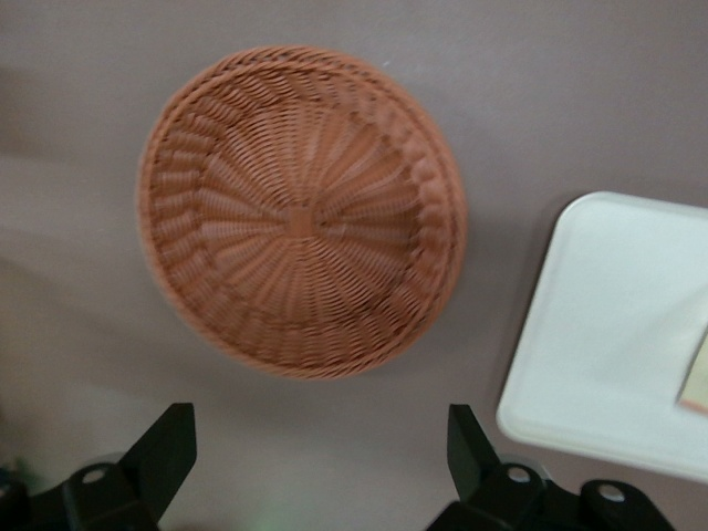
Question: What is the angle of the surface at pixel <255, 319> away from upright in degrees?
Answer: approx. 42 degrees

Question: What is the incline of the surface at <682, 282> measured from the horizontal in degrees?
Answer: approx. 0 degrees

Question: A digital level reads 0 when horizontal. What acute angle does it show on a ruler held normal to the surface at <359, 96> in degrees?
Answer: approx. 25 degrees

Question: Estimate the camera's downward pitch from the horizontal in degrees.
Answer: approx. 71 degrees

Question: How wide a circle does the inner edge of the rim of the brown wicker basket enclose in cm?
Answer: approx. 27.2 cm

